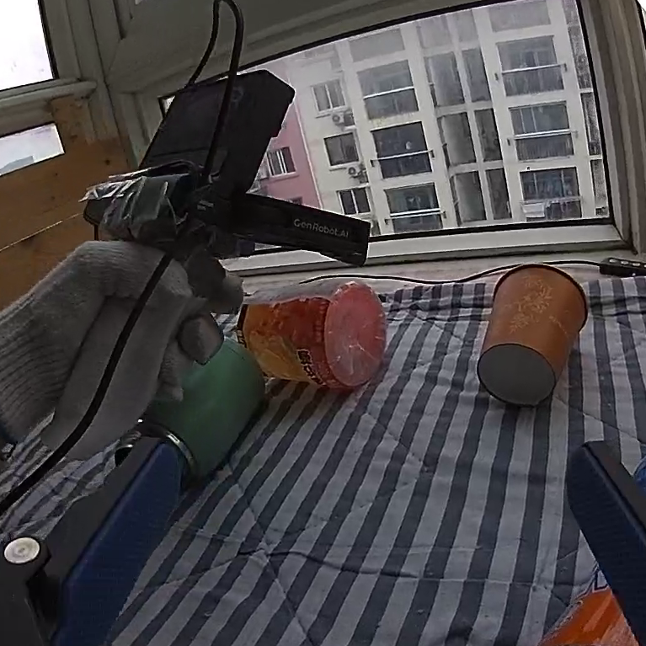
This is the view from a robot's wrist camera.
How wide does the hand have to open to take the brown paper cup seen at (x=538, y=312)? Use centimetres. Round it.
6 centimetres
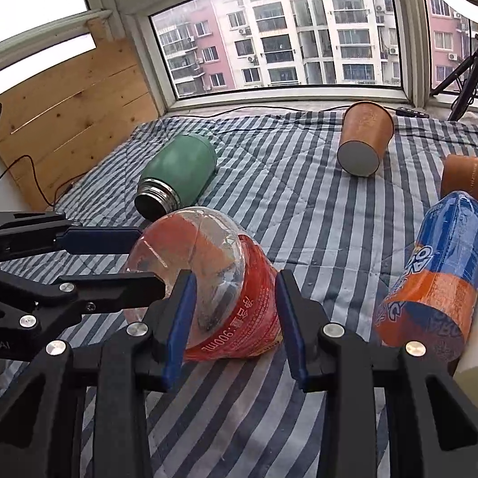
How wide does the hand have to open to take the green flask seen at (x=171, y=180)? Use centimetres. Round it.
8 centimetres
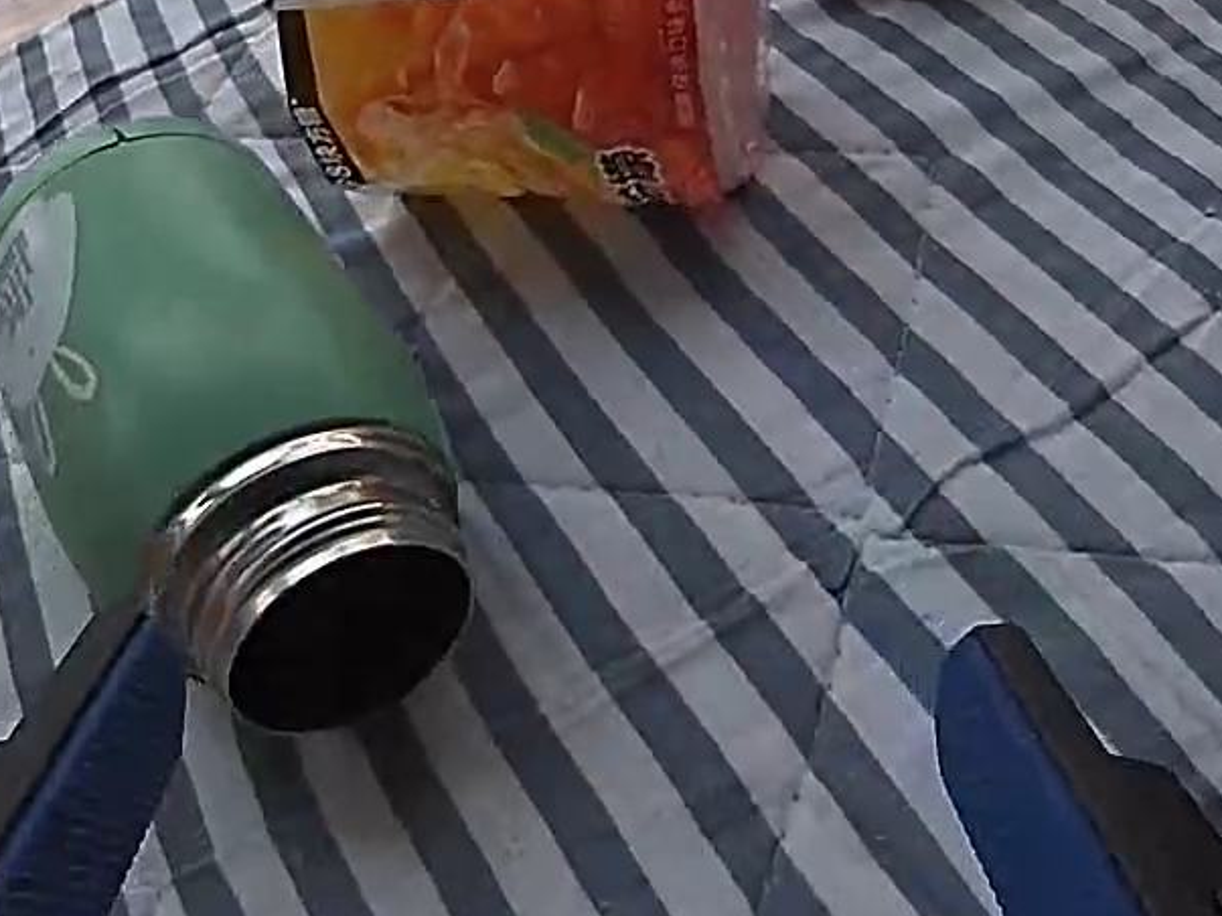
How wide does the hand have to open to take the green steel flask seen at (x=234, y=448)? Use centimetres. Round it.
7 centimetres
